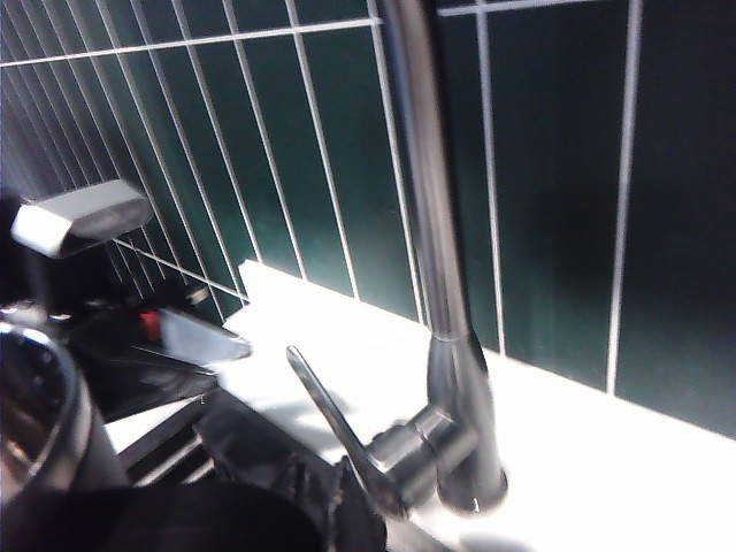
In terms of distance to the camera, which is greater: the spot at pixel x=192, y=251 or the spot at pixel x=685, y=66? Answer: spot at pixel x=192, y=251
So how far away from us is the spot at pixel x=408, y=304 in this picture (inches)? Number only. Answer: 17.5
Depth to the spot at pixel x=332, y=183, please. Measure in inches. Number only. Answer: 17.2
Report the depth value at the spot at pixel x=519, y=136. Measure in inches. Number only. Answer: 11.7
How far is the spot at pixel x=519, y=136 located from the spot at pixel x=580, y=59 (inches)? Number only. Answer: 2.1
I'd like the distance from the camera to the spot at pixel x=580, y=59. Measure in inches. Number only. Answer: 10.1
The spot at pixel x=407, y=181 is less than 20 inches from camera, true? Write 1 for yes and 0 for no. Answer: 1
